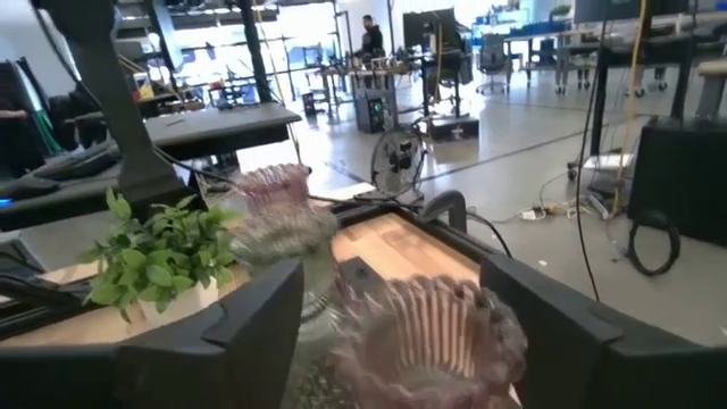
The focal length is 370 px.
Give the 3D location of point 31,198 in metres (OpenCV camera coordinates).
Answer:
(-0.733, -0.019, 0.815)

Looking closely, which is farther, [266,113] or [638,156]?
[638,156]

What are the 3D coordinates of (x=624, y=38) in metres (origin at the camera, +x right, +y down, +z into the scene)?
(1.604, -1.026, 2.220)

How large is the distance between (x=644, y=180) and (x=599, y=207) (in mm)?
343

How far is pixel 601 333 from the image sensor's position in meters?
0.062

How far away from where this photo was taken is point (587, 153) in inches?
112.53

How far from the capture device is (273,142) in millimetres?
947

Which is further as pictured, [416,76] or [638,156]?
[416,76]

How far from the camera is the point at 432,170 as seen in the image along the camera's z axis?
3.278m

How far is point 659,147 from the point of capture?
1821mm

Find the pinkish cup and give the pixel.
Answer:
(429, 330)

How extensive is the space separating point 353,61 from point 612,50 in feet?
10.249

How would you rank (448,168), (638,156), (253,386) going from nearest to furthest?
(253,386) → (638,156) → (448,168)

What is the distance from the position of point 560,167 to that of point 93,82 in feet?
10.442

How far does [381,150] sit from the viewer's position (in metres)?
2.708

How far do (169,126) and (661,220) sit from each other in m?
2.064

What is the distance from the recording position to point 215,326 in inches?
2.48

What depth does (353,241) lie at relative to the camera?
0.580 m
